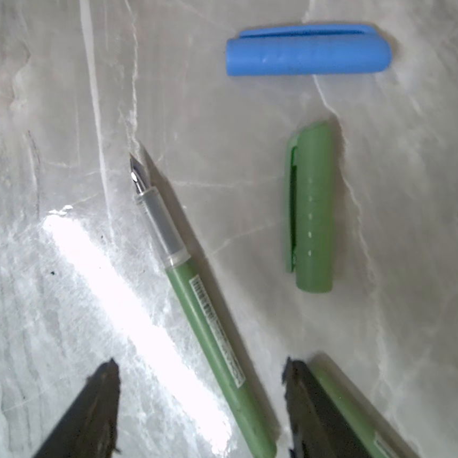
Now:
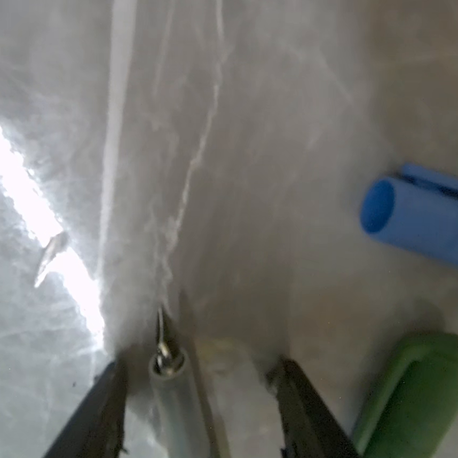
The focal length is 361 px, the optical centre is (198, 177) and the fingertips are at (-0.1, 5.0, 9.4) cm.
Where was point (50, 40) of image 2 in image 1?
[57, 42]
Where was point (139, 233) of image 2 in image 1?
[116, 125]
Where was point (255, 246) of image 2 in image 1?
[179, 112]
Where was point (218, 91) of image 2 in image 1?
[135, 36]
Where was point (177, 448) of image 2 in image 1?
[161, 252]
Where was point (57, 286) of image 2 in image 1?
[81, 172]
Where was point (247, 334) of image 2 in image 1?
[193, 170]
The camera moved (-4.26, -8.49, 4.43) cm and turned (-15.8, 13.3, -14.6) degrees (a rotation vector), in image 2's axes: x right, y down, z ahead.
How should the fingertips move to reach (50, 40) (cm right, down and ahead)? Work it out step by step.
Same point in image 1: (57, 42)
Lens distortion: small
Corrected for the turn = (57, 42) rotated by (15.8, -13.3, 14.6) degrees = (-22, -175)
Disparity in y = -175 - 40 = -215 px
Pixels from centre = -175 - 177 = -352 px
Depth = (focal length · move down - pixels from centre · move ahead) / disparity = (361 · (-8.49) - (-352) · 4.43) / (-215) = (-3064.89 - (-1559.36)) / (-215) = -1505.53 / (-215) = 7.0 cm
Right of the camera ≈ -2.9 cm
Down from the camera ≈ -2.5 cm
From the fingertips = (right, down, depth) - fingertips = (-2.9, -2.5, 7.0) - (-0.1, 5.0, 9.4) = (-2.8, -7.5, -2.4) cm
Would the fingertips close on that exact spot? no
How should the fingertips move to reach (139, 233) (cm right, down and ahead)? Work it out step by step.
Same point in image 1: (116, 125)
Lens distortion: small
Corrected for the turn = (116, 125) rotated by (15.8, -13.3, 14.6) degrees = (42, -28)
Disparity in y = -28 - 233 = -261 px
Pixels from centre = -28 - 177 = -205 px
Depth = (focal length · move down - pixels from centre · move ahead) / disparity = (361 · (-8.49) - (-205) · 4.43) / (-261) = (-3064.89 - (-908.15)) / (-261) = -2156.74 / (-261) = 8.3 cm
Right of the camera = (x - centre x) · depth / focal length = (139 - 198) · 8.3 / 361 = -1.4 cm
Down from the camera = (y - centre y) · depth / focal length = (233 - 177) · 8.3 / 361 = 1.3 cm
From the fingertips = (right, down, depth) - fingertips = (-1.4, 1.3, 8.3) - (-0.1, 5.0, 9.4) = (-1.3, -3.7, -1.1) cm
Would the fingertips close on that exact spot? no
